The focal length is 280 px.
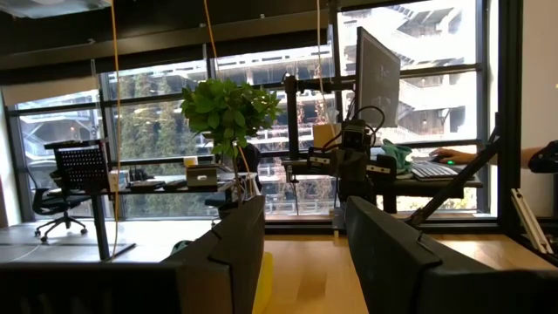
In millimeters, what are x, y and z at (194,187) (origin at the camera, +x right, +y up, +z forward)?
(-637, -204, 2073)

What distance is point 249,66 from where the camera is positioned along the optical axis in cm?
352.8

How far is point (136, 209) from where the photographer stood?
3888 millimetres

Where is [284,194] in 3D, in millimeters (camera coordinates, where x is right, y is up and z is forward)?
(36, -402, 3353)

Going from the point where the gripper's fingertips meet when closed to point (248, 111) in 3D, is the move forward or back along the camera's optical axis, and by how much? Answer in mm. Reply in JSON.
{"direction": "forward", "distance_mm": 535}

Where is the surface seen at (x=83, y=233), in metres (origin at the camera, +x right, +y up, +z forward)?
(-2.562, -0.945, 3.610)

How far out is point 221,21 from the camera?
11.101ft

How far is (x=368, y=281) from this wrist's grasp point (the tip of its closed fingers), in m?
0.035

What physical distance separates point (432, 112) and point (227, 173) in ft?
8.402

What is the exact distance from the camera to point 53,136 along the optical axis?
13.380ft

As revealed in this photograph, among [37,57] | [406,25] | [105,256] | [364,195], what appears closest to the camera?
[364,195]

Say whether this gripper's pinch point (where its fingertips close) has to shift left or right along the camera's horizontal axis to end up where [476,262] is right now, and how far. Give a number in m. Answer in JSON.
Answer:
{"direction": "right", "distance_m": 0.031}

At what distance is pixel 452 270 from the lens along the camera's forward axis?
0.053 meters

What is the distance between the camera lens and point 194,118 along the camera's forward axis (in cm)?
62.1

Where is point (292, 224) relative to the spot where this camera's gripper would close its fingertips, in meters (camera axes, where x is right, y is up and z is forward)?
(0.022, -0.170, 0.719)

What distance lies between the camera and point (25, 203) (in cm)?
423.1

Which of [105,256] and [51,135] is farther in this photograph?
[51,135]

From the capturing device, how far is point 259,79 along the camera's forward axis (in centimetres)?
352.9

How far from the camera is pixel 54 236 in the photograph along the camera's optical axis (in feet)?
11.609

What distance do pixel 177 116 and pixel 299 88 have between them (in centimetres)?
277.1

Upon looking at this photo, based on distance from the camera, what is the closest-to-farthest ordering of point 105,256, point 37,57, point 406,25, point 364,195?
point 364,195
point 105,256
point 406,25
point 37,57

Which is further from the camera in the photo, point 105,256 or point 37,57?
point 37,57

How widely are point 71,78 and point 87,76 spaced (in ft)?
0.814

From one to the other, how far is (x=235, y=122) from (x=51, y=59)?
4499 mm

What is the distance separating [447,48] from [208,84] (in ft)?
11.672

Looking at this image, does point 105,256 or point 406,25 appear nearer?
point 105,256

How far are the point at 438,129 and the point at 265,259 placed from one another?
347.7 cm
